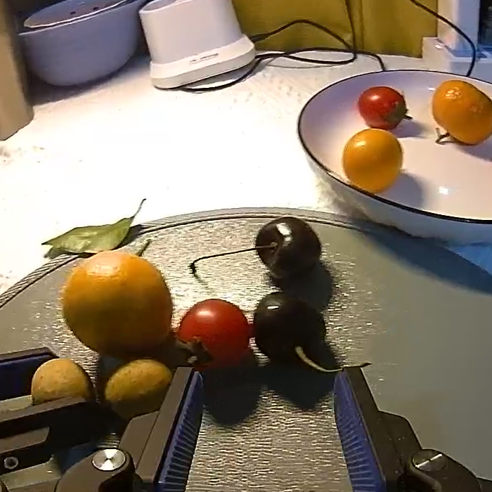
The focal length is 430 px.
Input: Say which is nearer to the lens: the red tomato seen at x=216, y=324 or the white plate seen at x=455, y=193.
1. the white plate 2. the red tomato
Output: 2.
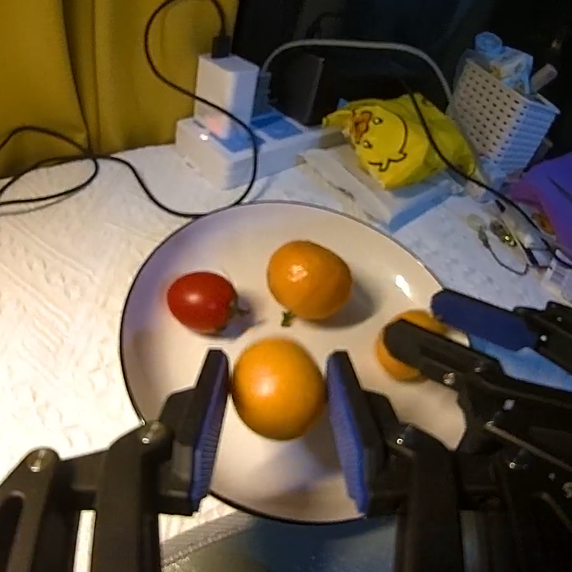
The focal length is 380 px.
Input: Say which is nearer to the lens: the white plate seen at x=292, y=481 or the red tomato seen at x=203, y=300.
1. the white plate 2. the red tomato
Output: 1.
